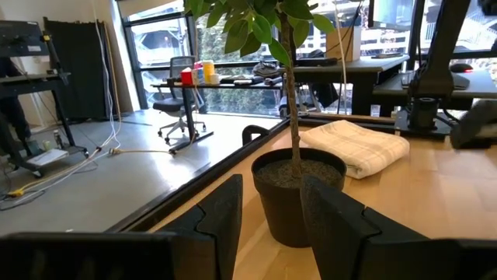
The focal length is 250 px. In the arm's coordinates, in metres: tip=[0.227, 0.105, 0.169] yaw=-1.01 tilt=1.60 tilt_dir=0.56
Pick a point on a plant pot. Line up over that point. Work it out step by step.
Plant pot: pixel (280, 198)
Where the gripper would land: below the image
Error right in the image ~ 0.017 m
Error up in the image ~ 0.153 m
Image right, in the arm's axes = (cos(yaw), sin(yaw)) = (cos(-1.01), sin(-1.01)) = (0.532, -0.847)
Image up, in the arm's axes = (-sin(yaw), cos(yaw)) = (0.847, 0.532)
Move = error right * image right + error up * image up = 0.017 * (0.532, -0.847) + 0.153 * (0.847, 0.532) = (0.139, 0.067) m
Target = tip + move = (0.227, 0.105) + (0.139, 0.067) = (0.366, 0.172) m
Distance to move = sqrt(0.139**2 + 0.067**2) = 0.154 m
Lined up already (within 0.02 m)? 0.154 >= 0.02, so no
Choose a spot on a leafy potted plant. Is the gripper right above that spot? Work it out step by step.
Leafy potted plant: pixel (252, 15)
Where the gripper would land: below the image
Error right in the image ~ -0.005 m
Error up in the image ~ 0.133 m
Image right, in the arm's axes = (cos(yaw), sin(yaw)) = (cos(-1.01), sin(-1.01)) = (0.532, -0.847)
Image up, in the arm's axes = (-sin(yaw), cos(yaw)) = (0.847, 0.532)
Move = error right * image right + error up * image up = -0.005 * (0.532, -0.847) + 0.133 * (0.847, 0.532) = (0.110, 0.075) m
Target = tip + move = (0.227, 0.105) + (0.110, 0.075) = (0.337, 0.180) m
Distance to move = sqrt(0.110**2 + 0.075**2) = 0.133 m
Lined up (within 0.02 m)? 0.133 >= 0.02, so no
